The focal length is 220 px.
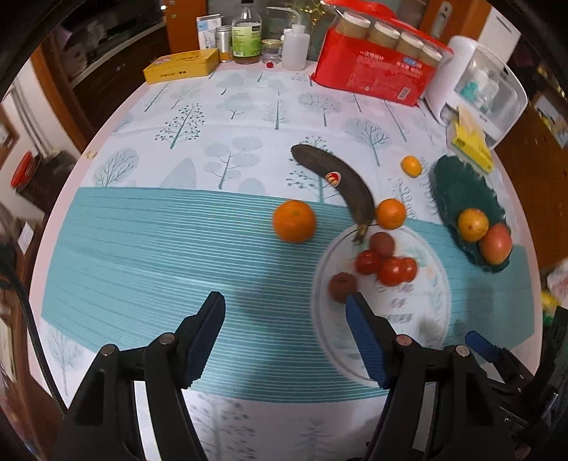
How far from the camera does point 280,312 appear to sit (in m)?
0.211

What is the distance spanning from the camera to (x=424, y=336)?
0.684 ft

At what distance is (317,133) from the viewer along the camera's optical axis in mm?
319

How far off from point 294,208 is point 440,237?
232 millimetres

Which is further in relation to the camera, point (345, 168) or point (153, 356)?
point (345, 168)

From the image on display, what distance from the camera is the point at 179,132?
0.978ft

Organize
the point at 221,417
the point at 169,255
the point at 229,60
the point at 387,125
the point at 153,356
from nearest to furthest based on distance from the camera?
the point at 153,356 < the point at 221,417 < the point at 169,255 < the point at 387,125 < the point at 229,60

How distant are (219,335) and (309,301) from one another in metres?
0.097

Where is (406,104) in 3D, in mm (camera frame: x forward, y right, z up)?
(411, 316, 350)

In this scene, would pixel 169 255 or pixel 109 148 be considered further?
pixel 109 148

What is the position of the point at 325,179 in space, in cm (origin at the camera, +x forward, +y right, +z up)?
(28.1, 5.8, 8.2)

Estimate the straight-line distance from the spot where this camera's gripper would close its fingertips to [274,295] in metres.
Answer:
0.090

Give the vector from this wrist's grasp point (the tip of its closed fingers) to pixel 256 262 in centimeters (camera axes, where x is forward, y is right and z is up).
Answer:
(9.8, -2.8, 1.1)

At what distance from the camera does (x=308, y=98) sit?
363 mm

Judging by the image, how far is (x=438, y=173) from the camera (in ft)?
0.943

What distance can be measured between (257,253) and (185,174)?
0.150m

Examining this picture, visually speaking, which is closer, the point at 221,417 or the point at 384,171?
the point at 221,417

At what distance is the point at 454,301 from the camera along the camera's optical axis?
0.751 feet

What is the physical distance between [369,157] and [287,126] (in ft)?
0.461

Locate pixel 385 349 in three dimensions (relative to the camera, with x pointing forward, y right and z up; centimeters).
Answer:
(7.0, 4.0, -4.2)

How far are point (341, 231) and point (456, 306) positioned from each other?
206 millimetres

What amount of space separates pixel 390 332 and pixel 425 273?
0.215 m

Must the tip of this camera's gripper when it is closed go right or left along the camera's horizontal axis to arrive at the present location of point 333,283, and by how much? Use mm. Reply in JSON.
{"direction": "right", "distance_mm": 50}

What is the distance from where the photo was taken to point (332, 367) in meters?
0.192

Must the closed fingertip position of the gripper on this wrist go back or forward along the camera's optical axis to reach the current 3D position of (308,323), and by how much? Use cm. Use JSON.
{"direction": "forward", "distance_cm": 7.8}

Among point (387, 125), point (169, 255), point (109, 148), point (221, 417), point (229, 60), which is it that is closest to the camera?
point (221, 417)

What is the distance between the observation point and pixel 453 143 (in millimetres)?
352
